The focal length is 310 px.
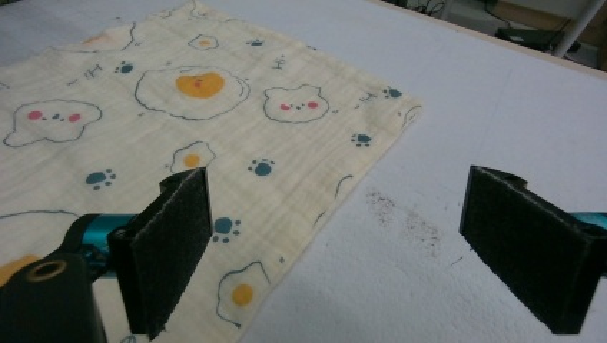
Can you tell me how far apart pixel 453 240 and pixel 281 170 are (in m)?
0.110

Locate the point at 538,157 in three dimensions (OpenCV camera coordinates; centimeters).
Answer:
(17.6, -1.1, 23.0)

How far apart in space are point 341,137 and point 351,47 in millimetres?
139

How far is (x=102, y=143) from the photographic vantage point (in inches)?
7.97

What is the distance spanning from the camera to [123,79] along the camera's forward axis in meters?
0.250

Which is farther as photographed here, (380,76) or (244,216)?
(380,76)

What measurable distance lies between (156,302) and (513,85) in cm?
34.6

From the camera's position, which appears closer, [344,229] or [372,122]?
[344,229]

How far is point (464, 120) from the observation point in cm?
25.2

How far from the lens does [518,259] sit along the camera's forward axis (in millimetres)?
76

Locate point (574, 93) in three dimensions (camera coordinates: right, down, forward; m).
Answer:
(0.261, -0.075, 0.295)

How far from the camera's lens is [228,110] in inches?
9.24

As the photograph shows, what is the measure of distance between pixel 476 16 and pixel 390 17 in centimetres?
215.7

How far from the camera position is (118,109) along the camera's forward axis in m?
0.226

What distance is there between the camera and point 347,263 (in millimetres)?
162

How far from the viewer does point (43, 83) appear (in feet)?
0.787

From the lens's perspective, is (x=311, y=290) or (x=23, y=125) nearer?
(x=311, y=290)

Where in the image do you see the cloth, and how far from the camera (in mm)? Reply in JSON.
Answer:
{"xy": [178, 120], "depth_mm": 223}
